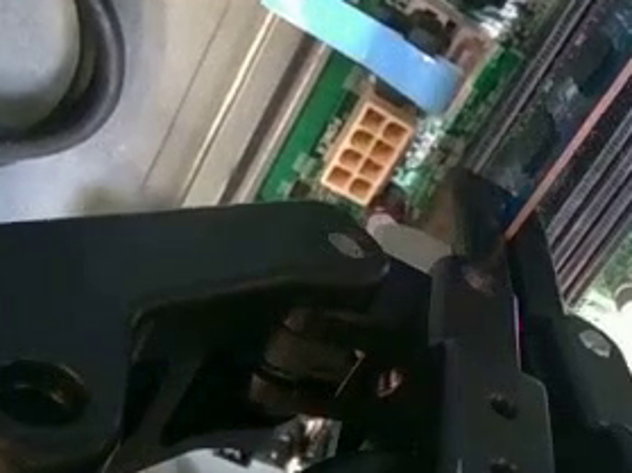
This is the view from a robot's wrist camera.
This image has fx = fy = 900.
What depth does the camera see the surface at (316,342) at?
108 millimeters
How much farther from the viewer is the surface at (220,59) than the surface at (19,451)?
117 millimeters
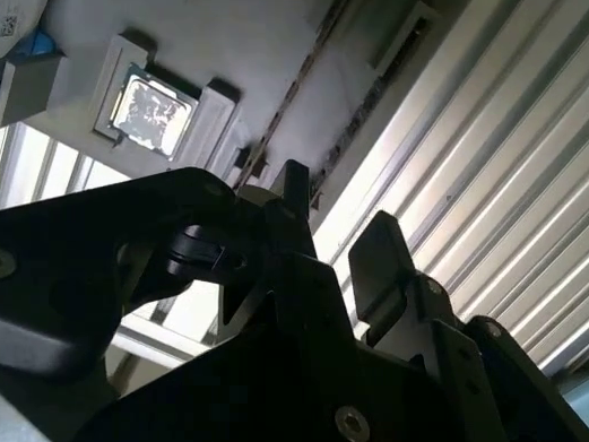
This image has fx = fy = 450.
What depth does the camera see the surface at (340,10) at?
194 millimeters
How much farther from the viewer is the surface at (453,31) than the surface at (230,225)?
113 millimeters
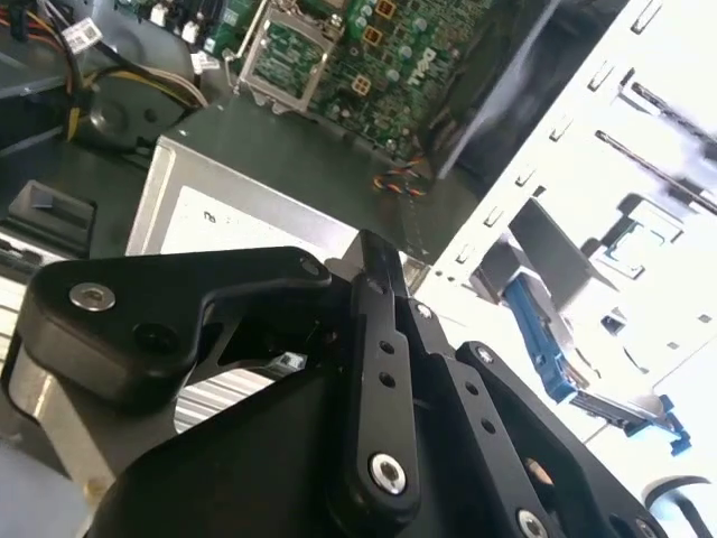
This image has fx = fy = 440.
What depth does the camera see the surface at (283,268) at?
104 millimeters
How much farther from the viewer is the surface at (687,400) than the surface at (449,275)?
289 millimeters
